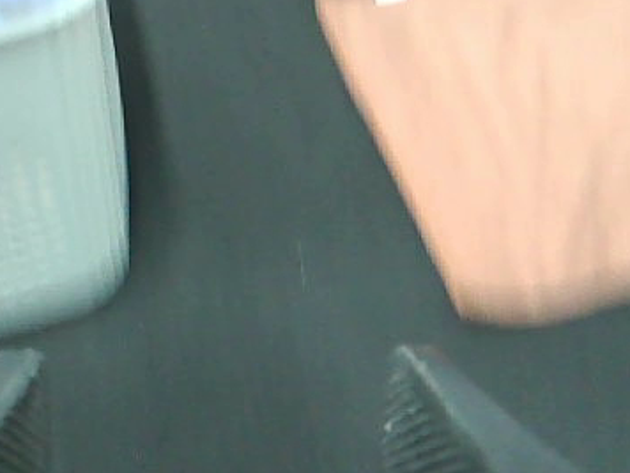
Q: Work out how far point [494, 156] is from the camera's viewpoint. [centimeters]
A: Around 57.9 centimeters.
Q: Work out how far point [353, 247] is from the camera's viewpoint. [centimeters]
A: Around 52.0 centimeters.
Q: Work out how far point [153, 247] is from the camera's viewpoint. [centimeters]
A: Around 51.2 centimeters.
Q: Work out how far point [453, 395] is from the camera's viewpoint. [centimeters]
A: Around 10.5 centimeters.
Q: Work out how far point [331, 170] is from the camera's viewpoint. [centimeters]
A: Around 56.3 centimeters.
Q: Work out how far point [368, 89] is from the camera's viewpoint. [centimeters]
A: Around 62.2 centimeters.
